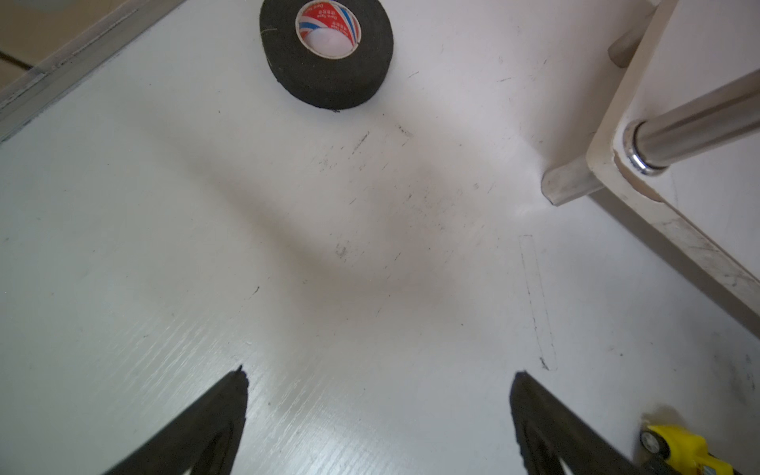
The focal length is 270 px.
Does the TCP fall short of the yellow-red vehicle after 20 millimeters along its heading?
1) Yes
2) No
1
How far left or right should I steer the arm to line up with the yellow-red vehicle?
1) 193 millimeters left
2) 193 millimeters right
2
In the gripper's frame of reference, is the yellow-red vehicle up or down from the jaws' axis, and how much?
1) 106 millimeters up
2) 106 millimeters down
2
